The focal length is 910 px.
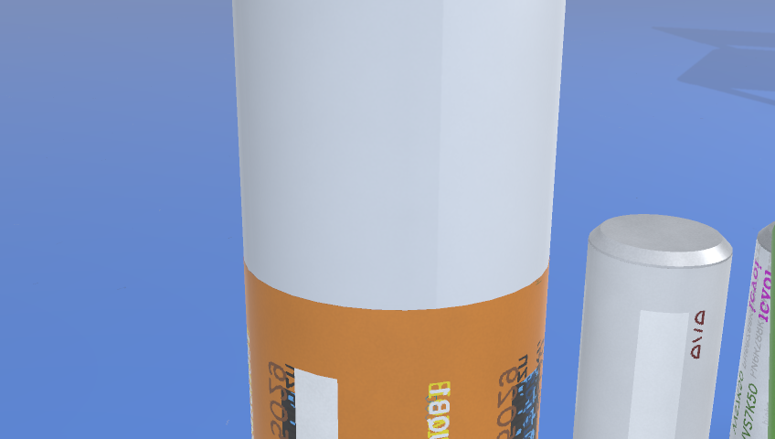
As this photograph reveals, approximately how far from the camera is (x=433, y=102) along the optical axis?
20.8 centimetres

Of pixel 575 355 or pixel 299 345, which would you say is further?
pixel 575 355

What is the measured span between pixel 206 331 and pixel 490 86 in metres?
0.402

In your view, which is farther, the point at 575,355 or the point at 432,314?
the point at 575,355

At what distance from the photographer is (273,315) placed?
9.42 inches

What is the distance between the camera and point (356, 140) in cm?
21.2

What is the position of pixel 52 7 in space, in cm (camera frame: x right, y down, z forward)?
(-101.8, -64.3, 276.6)

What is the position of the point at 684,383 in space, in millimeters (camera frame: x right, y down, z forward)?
(110, 61, 339)

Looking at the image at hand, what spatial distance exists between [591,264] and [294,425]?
0.151 m

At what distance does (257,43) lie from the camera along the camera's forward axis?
0.220 m

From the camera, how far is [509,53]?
8.37 inches

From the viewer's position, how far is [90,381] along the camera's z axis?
0.512m

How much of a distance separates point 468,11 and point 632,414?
200mm

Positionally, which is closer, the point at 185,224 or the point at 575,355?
the point at 575,355

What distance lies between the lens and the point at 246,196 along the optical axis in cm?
24.2

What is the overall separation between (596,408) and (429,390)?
0.146m

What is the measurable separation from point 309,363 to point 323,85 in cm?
7.3

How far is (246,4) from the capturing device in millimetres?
221

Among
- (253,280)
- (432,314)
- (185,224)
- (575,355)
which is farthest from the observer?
(185,224)

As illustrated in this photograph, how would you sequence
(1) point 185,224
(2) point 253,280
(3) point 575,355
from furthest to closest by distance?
(1) point 185,224, (3) point 575,355, (2) point 253,280

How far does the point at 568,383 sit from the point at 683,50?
1.535 m

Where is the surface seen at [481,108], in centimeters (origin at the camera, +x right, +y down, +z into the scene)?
(2.2, -2.6, 21.3)

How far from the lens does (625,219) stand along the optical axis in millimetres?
363
